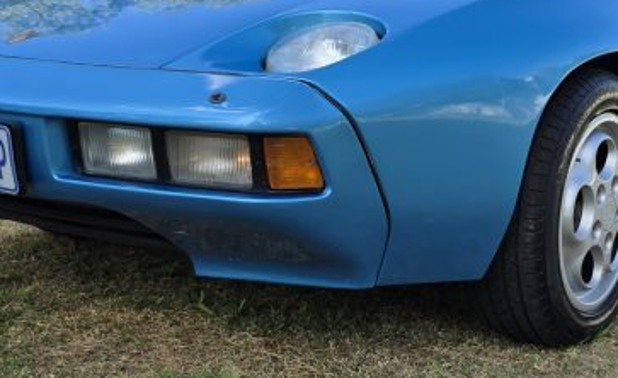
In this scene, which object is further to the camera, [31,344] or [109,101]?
[31,344]

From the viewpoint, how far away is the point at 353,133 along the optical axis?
1820 mm

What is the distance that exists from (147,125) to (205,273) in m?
0.35

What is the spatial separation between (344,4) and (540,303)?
783 mm

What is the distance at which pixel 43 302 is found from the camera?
101 inches

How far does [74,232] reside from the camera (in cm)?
218

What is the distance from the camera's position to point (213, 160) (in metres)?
1.84

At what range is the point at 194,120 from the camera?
1.81 meters

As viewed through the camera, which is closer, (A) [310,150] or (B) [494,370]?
(A) [310,150]

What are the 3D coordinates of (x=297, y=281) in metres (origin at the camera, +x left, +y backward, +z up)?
(0.02, -1.97, -0.18)

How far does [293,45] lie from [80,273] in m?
1.18

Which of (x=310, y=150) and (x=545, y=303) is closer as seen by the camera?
(x=310, y=150)

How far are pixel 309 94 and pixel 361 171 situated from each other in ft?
0.57

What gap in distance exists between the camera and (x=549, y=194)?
216 centimetres

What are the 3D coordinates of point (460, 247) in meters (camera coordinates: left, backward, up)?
(-0.31, -2.07, -0.12)

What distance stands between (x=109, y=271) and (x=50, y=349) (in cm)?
62

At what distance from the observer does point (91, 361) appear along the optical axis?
217cm

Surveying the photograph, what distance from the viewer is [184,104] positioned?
1.83 metres

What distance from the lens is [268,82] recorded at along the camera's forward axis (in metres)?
1.81

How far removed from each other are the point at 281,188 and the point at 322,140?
12cm

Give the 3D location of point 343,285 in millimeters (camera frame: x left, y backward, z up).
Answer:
(-67, -1960, -187)
